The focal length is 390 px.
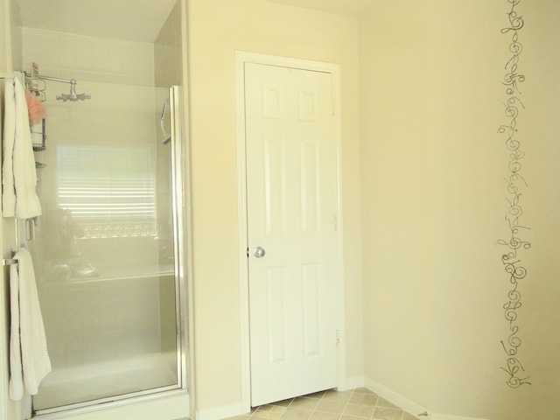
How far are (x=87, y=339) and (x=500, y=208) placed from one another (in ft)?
9.99

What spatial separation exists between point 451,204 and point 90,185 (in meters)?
2.63

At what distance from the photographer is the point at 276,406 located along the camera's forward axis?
2561 mm

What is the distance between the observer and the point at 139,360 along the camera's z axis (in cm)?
295

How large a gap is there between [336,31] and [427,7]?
68cm

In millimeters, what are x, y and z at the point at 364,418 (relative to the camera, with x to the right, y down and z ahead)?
(523, 1292, 2398)

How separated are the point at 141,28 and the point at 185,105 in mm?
989

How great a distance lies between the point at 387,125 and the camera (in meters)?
2.61

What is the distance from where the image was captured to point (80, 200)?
3.04 metres

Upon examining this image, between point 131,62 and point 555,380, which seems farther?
point 131,62

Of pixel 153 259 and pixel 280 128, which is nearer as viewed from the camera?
pixel 280 128

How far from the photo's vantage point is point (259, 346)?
254cm

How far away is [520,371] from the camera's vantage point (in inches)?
87.9

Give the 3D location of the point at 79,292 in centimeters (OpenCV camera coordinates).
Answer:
(-156, 64, 302)

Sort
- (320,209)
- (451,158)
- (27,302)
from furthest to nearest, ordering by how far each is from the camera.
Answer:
(320,209) > (451,158) > (27,302)

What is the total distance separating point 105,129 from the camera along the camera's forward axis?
3104 millimetres

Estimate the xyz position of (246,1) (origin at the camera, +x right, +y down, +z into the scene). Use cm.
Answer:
(-22, -135, 250)

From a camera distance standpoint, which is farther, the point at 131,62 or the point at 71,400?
the point at 131,62

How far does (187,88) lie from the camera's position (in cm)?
240

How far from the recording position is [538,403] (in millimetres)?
2197

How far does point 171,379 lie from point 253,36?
231 cm

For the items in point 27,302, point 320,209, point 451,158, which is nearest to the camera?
point 27,302

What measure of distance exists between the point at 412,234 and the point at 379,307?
2.03ft
